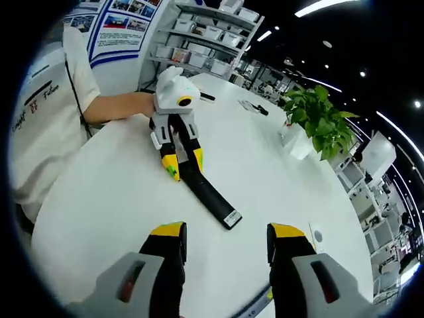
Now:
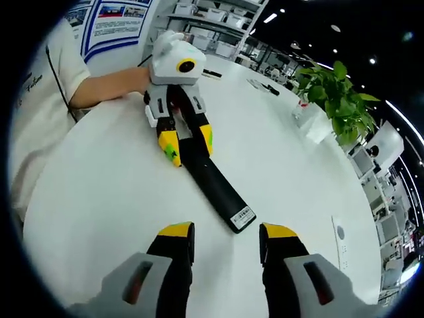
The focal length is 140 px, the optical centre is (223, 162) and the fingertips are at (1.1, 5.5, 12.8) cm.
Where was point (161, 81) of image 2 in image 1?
[164, 111]
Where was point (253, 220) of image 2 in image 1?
[240, 220]
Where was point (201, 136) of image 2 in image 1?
[194, 157]
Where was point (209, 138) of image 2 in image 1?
[201, 158]
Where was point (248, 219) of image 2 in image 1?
[236, 219]
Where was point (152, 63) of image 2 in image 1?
[156, 94]
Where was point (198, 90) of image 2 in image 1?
[193, 117]
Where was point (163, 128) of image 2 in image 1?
[166, 151]
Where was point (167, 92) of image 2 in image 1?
[168, 119]
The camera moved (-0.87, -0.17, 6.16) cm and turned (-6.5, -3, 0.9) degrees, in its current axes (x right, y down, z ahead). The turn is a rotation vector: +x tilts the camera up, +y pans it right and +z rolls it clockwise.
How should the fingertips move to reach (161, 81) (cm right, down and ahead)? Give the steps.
In image 1: (164, 111)
Lens distortion: too large to triangulate
Depth ≈ 16.3 cm
Right of the camera ≈ -8.9 cm
Down from the camera ≈ -11.8 cm
From the fingertips = (right, down, depth) − fingertips = (-8.9, -11.8, 16.3) − (1.1, 5.5, 12.8) = (-10.0, -17.3, 3.5) cm
Would closing now pinch that exact spot? no
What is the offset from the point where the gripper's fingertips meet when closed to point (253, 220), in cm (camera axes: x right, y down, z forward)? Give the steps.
In image 1: (240, 220)
Lens distortion: small
Corrected for the turn = (240, 220) rotated by (6.5, 3, -0.9) degrees = (247, 202)
Disparity in y = 202 − 220 = -18 px
Pixels from centre = 202 − 162 = 40 px
Depth = (focal length × move down − pixels from centre × move ahead) / disparity = (140 × (-0.17) − 40 × 6.16) / (-18) = (-23.8 − 246.4) / (-18) = -270.2 / (-18) = 15.0 cm
Right of the camera ≈ 3.5 cm
Down from the camera ≈ 6.7 cm
From the fingertips = (right, down, depth) − fingertips = (3.5, 6.7, 15.0) − (1.1, 5.5, 12.8) = (2.4, 1.2, 2.2) cm
Would closing now pinch that exact spot? no
